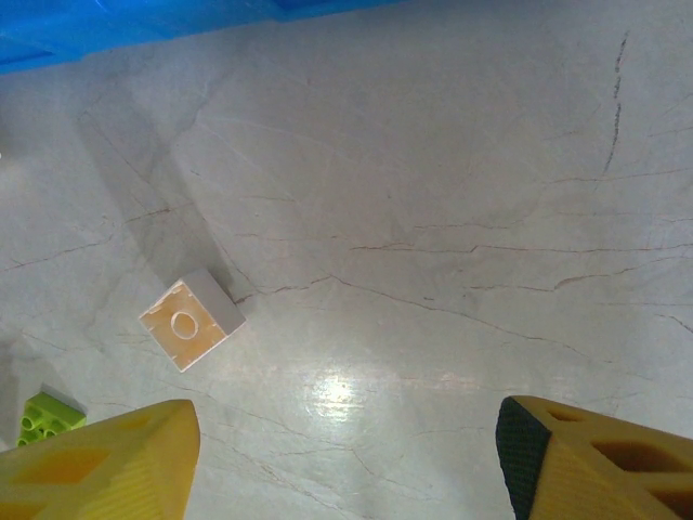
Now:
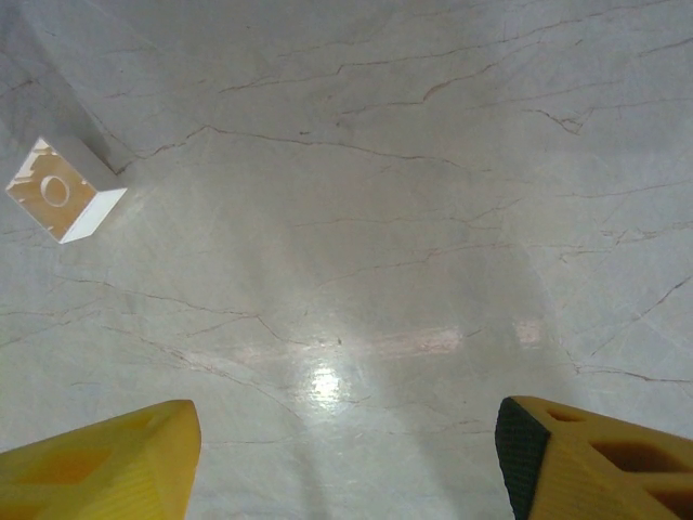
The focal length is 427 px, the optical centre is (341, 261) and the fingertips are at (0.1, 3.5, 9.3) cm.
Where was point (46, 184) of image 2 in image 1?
[176, 318]
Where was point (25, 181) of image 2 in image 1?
[156, 310]
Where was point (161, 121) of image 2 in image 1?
[288, 265]
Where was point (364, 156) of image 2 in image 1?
[485, 329]
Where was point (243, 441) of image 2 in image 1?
out of view
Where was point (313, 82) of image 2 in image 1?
[445, 256]
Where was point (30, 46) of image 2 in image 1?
[174, 180]
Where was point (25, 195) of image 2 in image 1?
[154, 322]
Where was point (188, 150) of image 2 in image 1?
[310, 294]
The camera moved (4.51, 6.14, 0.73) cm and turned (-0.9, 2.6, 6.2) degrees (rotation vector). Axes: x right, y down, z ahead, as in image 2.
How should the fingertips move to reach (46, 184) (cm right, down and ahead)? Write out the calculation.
Same point in image 1: (176, 318)
Lens distortion: small
Corrected for the turn = (176, 318) rotated by (0.9, -2.6, -6.2) degrees = (161, 331)
Shift in y = 331 − 184 = 147 px
Pixels from centre = 331 − 261 = 70 px
Depth = (focal length × move down − pixels from centre × move ahead) ÷ shift = (427 × 6.14 − 70 × 0.73) ÷ 147 = (2621.78 − 51.1) ÷ 147 = 2570.68 ÷ 147 = 17.5 cm
Right of the camera = (x − centre x) × depth ÷ focal length = (46 − 341) × 17.5 ÷ 427 = -12.1 cm
Down from the camera = (y − centre y) × depth ÷ focal length = (184 − 261) × 17.5 ÷ 427 = -3.2 cm
From the fingertips = (right, down, depth) − fingertips = (-12.1, -3.2, 17.5) − (0.1, 3.5, 9.3) = (-12.2, -6.7, 8.2) cm
Would the fingertips close on that exact spot? no
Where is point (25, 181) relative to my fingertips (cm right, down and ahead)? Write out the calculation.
Same point in image 1: (156, 310)
Lens distortion: small
Corrected for the turn = (156, 310) rotated by (0.9, -2.6, -6.2) degrees = (139, 325)
Shift in y = 325 − 181 = 144 px
Pixels from centre = 325 − 261 = 64 px
Depth = (focal length × move down − pixels from centre × move ahead) ÷ shift = (427 × 6.14 − 64 × 0.73) ÷ 144 = (2621.78 − 46.72) ÷ 144 = 2575.06 ÷ 144 = 17.9 cm
Right of the camera ≈ -13.5 cm
Down from the camera ≈ -3.4 cm
From the fingertips = (right, down, depth) − fingertips = (-13.5, -3.4, 17.9) − (0.1, 3.5, 9.3) = (-13.6, -6.9, 8.6) cm
Would the fingertips close on that exact spot? no
